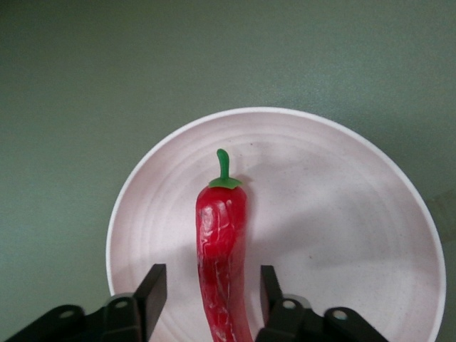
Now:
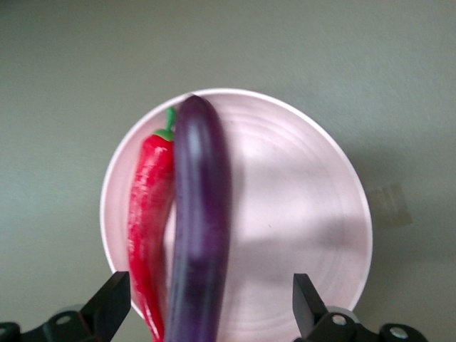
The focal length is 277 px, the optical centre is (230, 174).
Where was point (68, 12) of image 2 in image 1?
[41, 41]
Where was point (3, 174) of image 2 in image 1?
out of view
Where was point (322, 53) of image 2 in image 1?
[344, 55]
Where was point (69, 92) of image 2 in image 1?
[53, 131]
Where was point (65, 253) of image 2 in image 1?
hidden
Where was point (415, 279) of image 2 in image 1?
out of view
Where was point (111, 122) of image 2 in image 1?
[107, 159]
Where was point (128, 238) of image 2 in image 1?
hidden
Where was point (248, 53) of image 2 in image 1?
[259, 64]
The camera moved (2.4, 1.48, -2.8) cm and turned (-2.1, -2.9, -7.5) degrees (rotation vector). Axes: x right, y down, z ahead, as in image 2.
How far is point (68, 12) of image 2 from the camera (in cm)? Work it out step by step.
Match in image 1: (41, 41)
Lens distortion: small
With the camera's turn undone = (41, 41) rotated by (2.1, 2.9, 7.5) degrees = (77, 10)
Disparity in x = 77 - 68 = 9 px, too small to triangulate
Depth ≈ 24.1 cm
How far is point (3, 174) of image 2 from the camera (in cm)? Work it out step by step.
Match in image 1: out of view, so can't triangulate
Depth ≈ 28.5 cm
